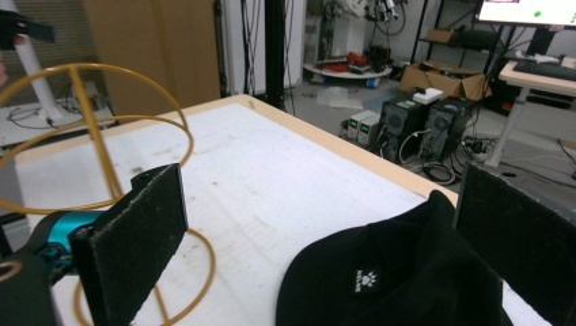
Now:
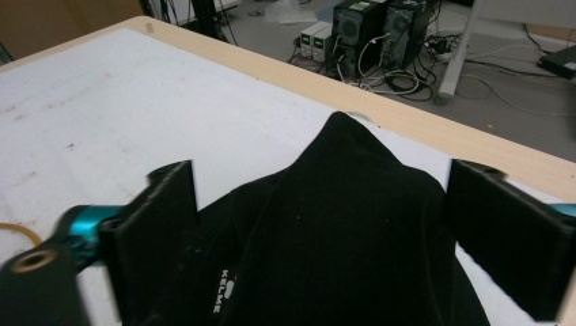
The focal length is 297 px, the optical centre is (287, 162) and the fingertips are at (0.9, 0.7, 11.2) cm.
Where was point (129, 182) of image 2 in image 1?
[261, 215]
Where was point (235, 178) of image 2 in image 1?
[336, 224]
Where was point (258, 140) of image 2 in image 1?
[349, 201]
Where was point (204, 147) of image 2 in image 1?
[311, 199]
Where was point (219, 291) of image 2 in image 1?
[357, 281]
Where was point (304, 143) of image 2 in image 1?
[383, 208]
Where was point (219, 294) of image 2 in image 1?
[357, 283]
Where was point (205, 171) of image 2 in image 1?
[314, 216]
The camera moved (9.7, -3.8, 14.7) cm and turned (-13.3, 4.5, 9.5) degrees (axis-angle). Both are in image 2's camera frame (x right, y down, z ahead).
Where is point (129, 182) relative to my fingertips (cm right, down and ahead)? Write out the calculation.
In image 1: (261, 215)
Lens distortion: small
With the camera's turn undone = (261, 215) rotated by (13.3, -4.5, -9.5) degrees = (241, 151)
Disparity in x = 241 - 129 = 112 px
Pixels from centre = 241 - 287 = -46 px
Depth = (focal length * move right - pixels from centre * move ahead) / disparity = (297 * 9.7 - (-46) * 14.7) / 112 = (2880.9 - (-676.2)) / 112 = 3557.1 / 112 = 31.8 cm
Right of the camera ~ -17.1 cm
Down from the camera ~ 2.2 cm
Offset = (right, down, depth) - fingertips = (-17.1, 2.2, 31.8) - (0.9, 0.7, 11.2) = (-18.0, 1.5, 20.6) cm
Would closing now pinch that exact spot? no
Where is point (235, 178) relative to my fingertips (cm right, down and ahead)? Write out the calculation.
In image 1: (336, 224)
Lens distortion: small
With the camera's turn undone = (336, 224) rotated by (13.3, -4.5, -9.5) degrees = (315, 147)
Disparity in x = 315 - 235 = 80 px
Pixels from centre = 315 - 287 = 28 px
Depth = (focal length * move right - pixels from centre * move ahead) / disparity = (297 * 9.7 - 28 * 14.7) / 80 = (2880.9 - 411.6) / 80 = 2469.3 / 80 = 30.9 cm
Right of the camera = (x - centre x) * depth / focal length = (235 - 287) * 30.9 / 297 = -5.4 cm
Down from the camera = (y - centre y) * depth / focal length = (178 - 162) * 30.9 / 297 = 1.7 cm
Offset = (right, down, depth) - fingertips = (-5.4, 1.7, 30.9) - (0.9, 0.7, 11.2) = (-6.3, 1.0, 19.7) cm
Would closing now pinch that exact spot? no
